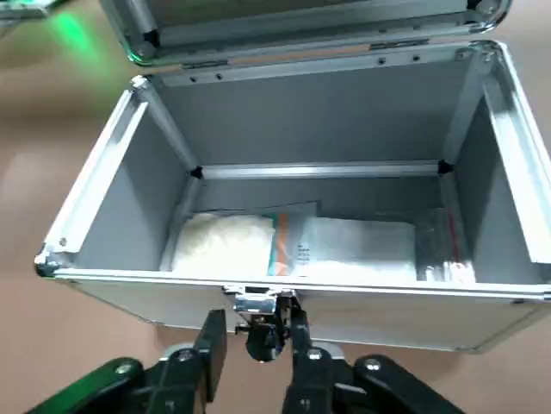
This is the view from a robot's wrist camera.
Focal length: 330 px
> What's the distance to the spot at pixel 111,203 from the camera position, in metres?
0.213 metres.
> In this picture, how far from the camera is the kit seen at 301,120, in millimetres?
265 millimetres.
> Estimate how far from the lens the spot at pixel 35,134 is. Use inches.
17.2 inches.
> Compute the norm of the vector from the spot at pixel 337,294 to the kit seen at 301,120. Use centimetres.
16.3 centimetres.
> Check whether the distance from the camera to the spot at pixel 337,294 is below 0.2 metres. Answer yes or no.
Yes.
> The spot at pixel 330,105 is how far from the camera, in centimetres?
24.9 centimetres.
